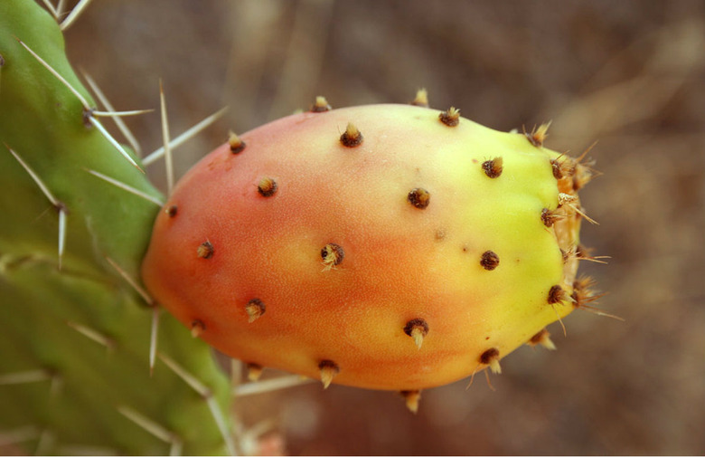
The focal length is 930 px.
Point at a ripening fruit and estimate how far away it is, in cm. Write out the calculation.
Location: (371, 247)
Edge pixels: (146, 254), (577, 236)
Size in pixels = √((577 − 146)² + (254 − 236)²) = 431 px
Real size ≈ 7.3 cm
Depth = focal length × real size ÷ size in pixels = 930 × 7.3 ÷ 431 = 15.8 cm
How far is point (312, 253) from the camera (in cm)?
15.4
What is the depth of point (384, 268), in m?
0.153
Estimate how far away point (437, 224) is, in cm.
15.3
